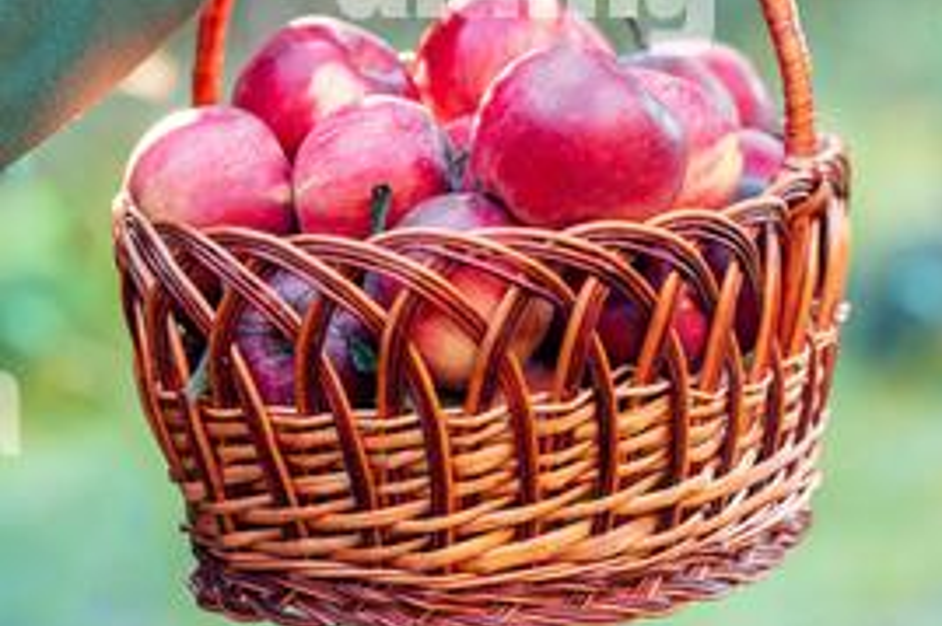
How far would I have to move to get from the red apple @ [576, 141] to the basket rim @ [541, 232] in a straight line? Tell me briefly.
About 0.06 m apart.
Tell me the distance from the camera to the red apple @ [576, 141]. Tell me briefly.
Around 1.25 m.
From this photo, how wide is the red apple @ [576, 141]? Answer in a sentence.
I'd estimate 0.08 m.
I'd like the real length of the basket rim, please. Tell me briefly.
close to 0.27 m
How big is the pile of red apples in basket @ [463, 162] along its longest side? Tell me briefly.
Probably 0.24 m.
